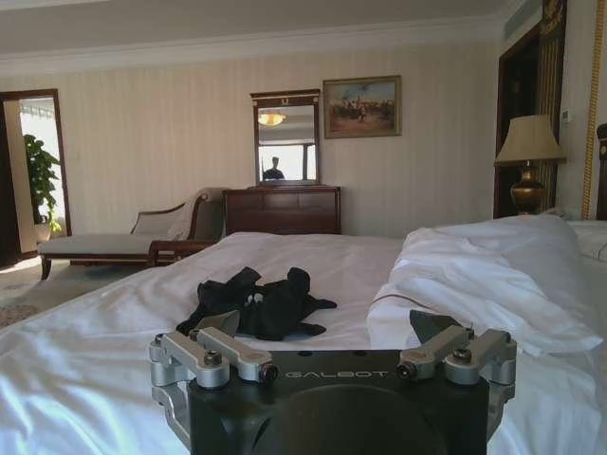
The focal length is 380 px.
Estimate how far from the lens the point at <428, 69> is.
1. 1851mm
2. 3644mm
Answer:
2. 3644mm
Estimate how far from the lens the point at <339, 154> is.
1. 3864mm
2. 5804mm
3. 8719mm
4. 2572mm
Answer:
1. 3864mm
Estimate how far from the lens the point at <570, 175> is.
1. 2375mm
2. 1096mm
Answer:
1. 2375mm
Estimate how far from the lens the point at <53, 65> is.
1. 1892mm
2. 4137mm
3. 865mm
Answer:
2. 4137mm
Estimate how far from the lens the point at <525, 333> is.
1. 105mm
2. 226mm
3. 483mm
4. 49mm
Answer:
3. 483mm
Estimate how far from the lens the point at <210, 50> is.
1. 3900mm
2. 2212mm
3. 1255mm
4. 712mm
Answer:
1. 3900mm
